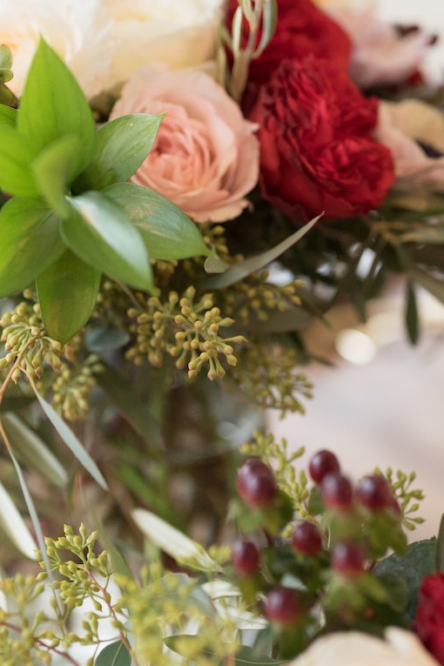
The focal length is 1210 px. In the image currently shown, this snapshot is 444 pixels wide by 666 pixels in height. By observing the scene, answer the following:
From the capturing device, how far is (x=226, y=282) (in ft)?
1.92

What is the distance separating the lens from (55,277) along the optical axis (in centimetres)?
51

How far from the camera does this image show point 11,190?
1.58 feet

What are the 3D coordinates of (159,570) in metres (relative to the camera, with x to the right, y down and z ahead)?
(-0.02, 0.08, 0.43)

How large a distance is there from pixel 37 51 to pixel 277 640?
24 centimetres

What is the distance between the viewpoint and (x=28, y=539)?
59 cm

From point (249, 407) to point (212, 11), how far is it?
271 mm

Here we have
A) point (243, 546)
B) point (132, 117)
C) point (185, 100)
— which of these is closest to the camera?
point (243, 546)

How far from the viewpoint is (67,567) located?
47cm

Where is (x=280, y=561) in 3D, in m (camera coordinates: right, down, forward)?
(0.02, 0.08, 0.41)

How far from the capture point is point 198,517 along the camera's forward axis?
31.3 inches

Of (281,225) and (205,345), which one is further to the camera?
(281,225)

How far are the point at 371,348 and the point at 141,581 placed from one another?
2.19 ft

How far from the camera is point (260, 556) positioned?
41 centimetres

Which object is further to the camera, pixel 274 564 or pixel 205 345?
pixel 205 345

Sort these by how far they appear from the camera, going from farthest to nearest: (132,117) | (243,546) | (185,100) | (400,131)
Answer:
(400,131) > (185,100) > (132,117) > (243,546)

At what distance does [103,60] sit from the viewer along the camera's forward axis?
1.89 ft

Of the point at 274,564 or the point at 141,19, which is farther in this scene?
the point at 141,19

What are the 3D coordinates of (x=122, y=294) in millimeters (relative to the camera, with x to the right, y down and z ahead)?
(-52, -20, 624)

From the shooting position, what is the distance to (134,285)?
455 millimetres

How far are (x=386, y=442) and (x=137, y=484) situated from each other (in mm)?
390

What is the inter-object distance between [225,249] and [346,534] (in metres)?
0.24

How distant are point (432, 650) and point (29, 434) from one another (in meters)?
0.32
